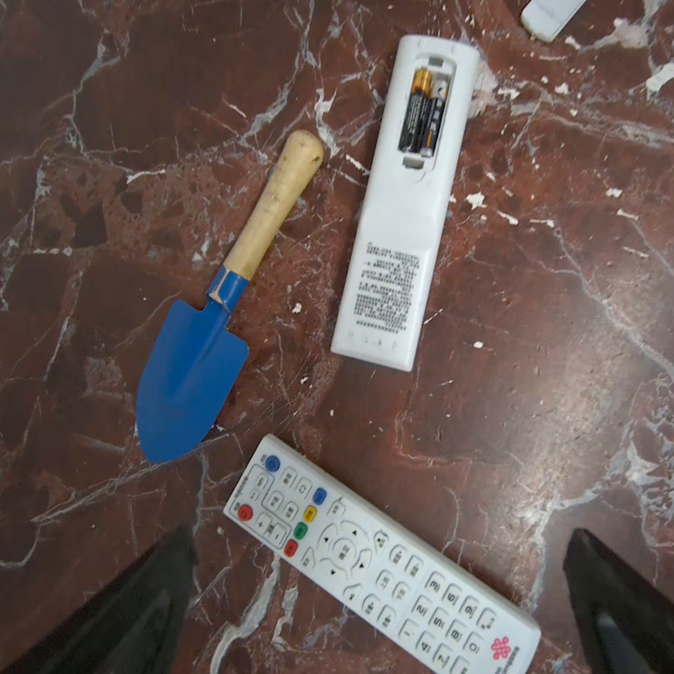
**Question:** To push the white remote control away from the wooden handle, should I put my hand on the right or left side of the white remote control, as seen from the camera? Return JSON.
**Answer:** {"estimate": "left"}

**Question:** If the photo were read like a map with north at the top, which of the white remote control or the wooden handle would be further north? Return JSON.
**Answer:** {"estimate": "the wooden handle"}

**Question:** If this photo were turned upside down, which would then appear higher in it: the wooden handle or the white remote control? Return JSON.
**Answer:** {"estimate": "the white remote control"}

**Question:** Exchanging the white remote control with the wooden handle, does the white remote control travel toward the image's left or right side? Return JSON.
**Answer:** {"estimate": "left"}

